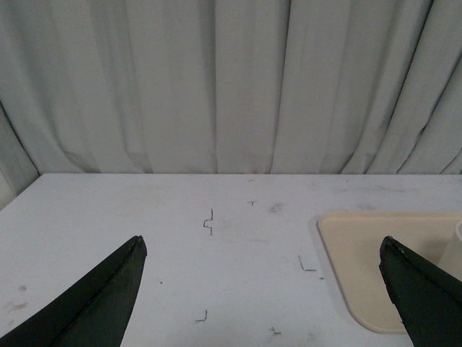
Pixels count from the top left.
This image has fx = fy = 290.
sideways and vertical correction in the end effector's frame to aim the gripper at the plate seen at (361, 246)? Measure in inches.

Go 7.8 inches right and 9.9 inches down.

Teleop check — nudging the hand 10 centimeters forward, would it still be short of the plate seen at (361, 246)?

yes

